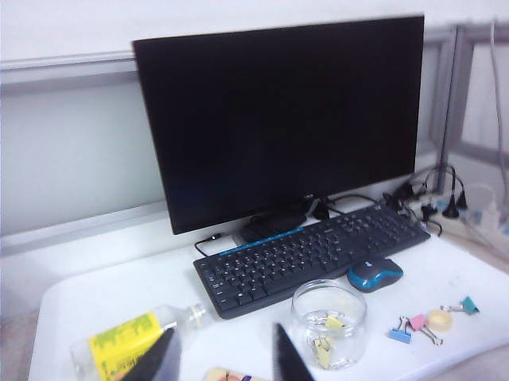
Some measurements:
Reaching the yellow clips at (325, 347) means the fingers travel 9.1 centimeters to the right, 33.6 centimeters down and 25.8 centimeters forward.
